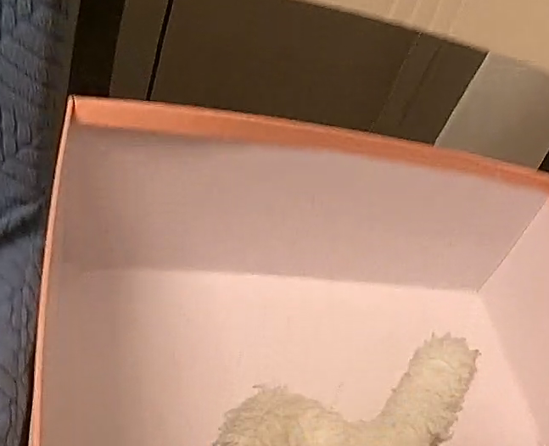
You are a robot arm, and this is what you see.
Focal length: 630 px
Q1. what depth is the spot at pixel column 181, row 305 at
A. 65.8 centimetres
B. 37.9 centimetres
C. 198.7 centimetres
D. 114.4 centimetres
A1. B

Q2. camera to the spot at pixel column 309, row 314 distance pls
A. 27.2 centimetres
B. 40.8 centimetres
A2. B

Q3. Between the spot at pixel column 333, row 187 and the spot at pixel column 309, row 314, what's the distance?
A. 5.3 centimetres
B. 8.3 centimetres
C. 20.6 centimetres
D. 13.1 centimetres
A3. B

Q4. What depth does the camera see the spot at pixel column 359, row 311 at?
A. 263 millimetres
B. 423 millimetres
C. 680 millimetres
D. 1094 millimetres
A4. B

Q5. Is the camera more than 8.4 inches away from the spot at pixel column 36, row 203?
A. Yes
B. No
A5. A

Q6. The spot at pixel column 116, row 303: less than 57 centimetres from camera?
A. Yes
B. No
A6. A

